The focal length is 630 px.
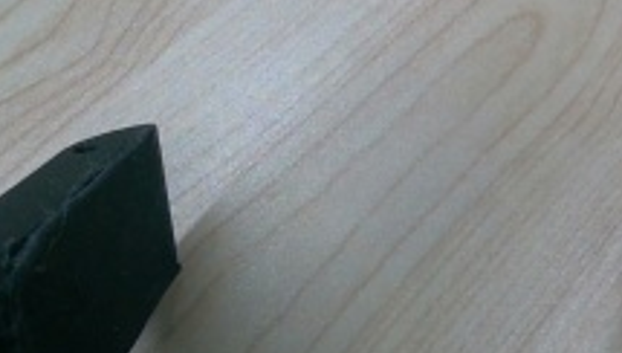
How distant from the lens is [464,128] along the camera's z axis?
0.340ft

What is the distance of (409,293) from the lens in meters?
0.094

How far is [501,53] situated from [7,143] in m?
0.086

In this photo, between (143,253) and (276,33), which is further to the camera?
(276,33)

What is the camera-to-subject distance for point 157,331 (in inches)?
3.82

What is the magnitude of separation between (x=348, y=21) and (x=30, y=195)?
0.206 feet

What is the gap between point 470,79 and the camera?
107 mm

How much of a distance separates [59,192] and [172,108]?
0.040 metres

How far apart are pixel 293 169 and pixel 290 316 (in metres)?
0.024

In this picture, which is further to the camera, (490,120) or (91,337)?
(490,120)

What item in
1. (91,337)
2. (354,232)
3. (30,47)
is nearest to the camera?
(91,337)

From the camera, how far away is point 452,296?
93 millimetres

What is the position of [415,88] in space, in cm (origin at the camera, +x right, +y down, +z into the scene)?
(1.8, -1.5, 10.8)

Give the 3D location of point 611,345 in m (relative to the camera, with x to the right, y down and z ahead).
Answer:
(0.044, 0.025, 0.087)

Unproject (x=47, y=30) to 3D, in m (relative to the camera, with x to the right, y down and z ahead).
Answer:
(-0.047, -0.026, 0.121)

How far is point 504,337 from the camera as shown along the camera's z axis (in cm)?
9.0

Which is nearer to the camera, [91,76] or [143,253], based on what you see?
[143,253]

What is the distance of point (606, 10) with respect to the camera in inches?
4.31

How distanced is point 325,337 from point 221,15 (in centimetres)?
6.1

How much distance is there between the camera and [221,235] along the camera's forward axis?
0.334 ft

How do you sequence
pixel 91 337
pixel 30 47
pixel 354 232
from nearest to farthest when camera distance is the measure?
pixel 91 337
pixel 354 232
pixel 30 47

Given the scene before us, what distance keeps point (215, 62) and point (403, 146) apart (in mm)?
37

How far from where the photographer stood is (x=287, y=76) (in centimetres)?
11.2
